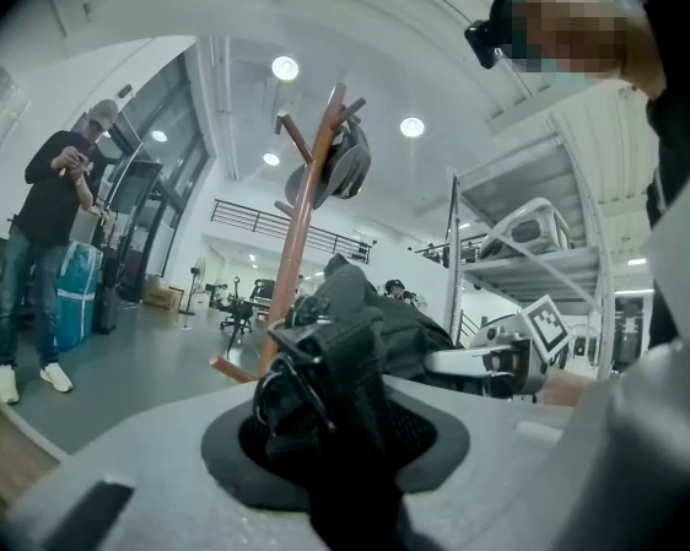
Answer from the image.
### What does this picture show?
It shows a wide-angle view of a bright indoor workspace with a wooden coat stand, black fabric gear up close, metal shelving and a person standing on the left.

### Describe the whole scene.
A fisheye view looks across a large white room with round ceiling lights, tall dark-framed windows and a railing along an upper level. A reddish-brown wooden coat stand with caps hanging on it rises in the middle, with a metal shelving unit to the right and black fabric gear close to the camera. On the left, a person in a cap, dark top and jeans stands looking down at something in their hands.

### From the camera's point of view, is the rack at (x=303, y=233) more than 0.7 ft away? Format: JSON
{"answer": true}

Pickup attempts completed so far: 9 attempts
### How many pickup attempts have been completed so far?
9 attempts have been completed so far.

